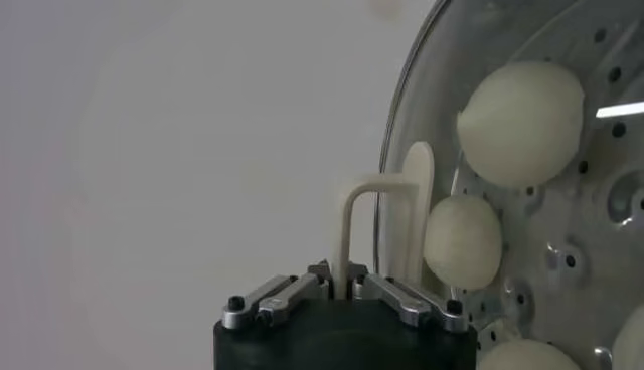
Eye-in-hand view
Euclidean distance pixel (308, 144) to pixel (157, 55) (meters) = 0.266
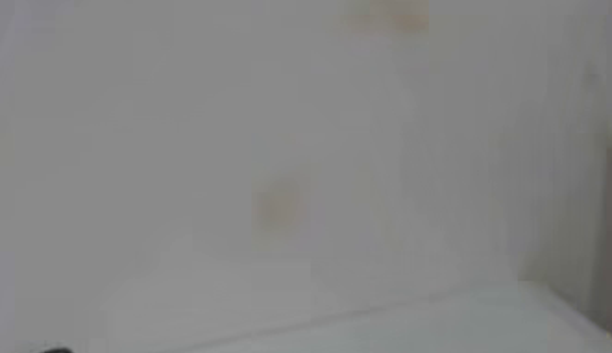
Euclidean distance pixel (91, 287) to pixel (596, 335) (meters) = 0.504
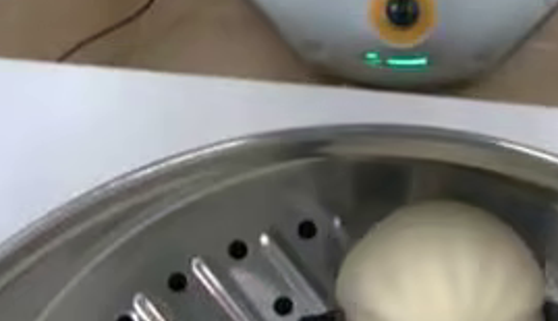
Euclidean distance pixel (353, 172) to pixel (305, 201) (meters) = 0.019
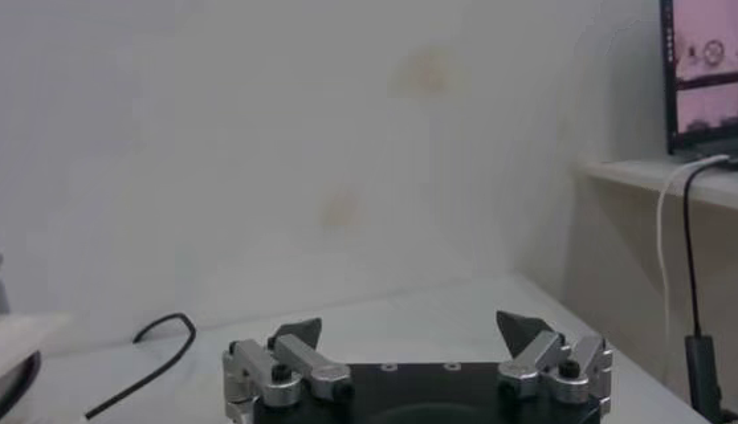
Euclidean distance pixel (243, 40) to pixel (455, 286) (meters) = 0.464
